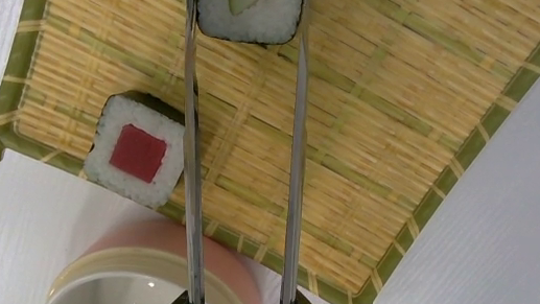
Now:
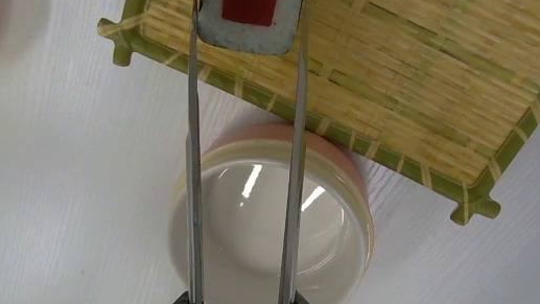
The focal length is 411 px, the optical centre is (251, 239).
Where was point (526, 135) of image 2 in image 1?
[404, 249]
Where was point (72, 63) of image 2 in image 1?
out of view
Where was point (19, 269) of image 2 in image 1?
out of view
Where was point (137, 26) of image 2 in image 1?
[9, 123]
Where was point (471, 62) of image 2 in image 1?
[351, 177]
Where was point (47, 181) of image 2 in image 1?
out of view
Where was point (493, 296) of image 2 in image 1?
out of view
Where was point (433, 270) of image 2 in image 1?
out of view
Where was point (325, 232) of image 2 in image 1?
out of view
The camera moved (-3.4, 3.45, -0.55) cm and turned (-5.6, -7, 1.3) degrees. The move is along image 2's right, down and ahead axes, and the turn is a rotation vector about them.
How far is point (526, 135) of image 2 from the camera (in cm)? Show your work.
In image 1: (404, 249)
Lens distortion: small
Without the rotation = (404, 249) rotated by (5.6, 7, -1.3) degrees = (465, 204)
Shift in y = 204 - 135 = 69 px
Pixels from centre = 204 - 239 = -35 px
Depth = (focal length × move down - pixels from centre × move ahead) / shift = (411 × 3.45 - (-35) × (-0.55)) / 69 = (1417.95 - 19.25) / 69 = 1398.7 / 69 = 20.3 cm
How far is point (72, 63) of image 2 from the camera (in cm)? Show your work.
In image 1: out of view, so can't triangulate
Estimated depth ≈ 24.1 cm
